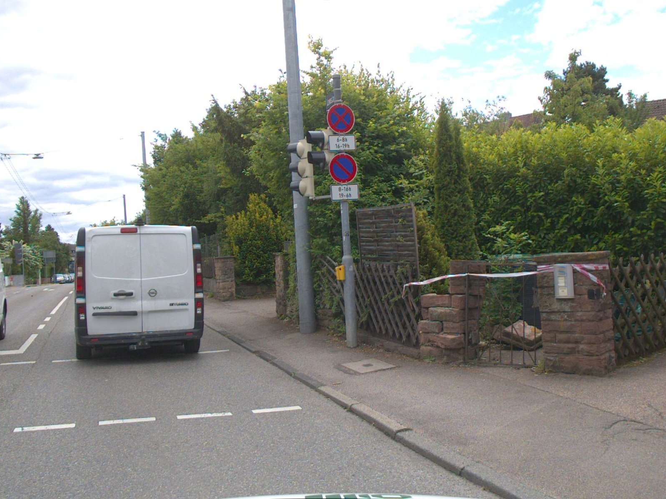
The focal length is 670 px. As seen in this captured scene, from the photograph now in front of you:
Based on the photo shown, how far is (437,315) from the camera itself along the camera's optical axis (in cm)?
817

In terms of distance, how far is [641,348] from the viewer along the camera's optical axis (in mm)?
7631

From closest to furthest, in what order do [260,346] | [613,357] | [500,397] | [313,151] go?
[500,397] → [613,357] → [313,151] → [260,346]

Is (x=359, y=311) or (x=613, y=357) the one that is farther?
(x=359, y=311)

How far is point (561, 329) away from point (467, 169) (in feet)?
17.2

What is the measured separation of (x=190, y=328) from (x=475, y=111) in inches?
619

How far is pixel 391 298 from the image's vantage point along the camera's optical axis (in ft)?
30.2

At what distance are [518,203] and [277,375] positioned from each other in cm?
522

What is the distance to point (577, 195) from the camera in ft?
35.4

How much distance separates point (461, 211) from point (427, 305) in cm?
212

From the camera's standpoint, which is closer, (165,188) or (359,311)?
(359,311)

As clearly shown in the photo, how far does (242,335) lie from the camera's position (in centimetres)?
1207

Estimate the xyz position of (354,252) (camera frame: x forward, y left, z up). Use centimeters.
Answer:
(1114, -36, -4)

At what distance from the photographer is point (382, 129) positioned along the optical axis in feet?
39.6

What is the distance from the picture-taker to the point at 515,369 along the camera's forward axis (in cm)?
744

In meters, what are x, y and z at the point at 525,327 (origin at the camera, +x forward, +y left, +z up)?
(9.04, -2.57, -0.99)

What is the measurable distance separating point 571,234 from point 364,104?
4.33 meters

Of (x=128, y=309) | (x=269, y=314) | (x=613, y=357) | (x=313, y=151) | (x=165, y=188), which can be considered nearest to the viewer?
(x=613, y=357)

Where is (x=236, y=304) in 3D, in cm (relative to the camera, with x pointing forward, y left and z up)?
(1874, 270, -145)

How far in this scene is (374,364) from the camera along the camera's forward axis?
8.44 metres

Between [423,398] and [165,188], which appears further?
[165,188]

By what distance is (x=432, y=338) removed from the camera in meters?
8.24

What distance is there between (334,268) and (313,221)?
140cm
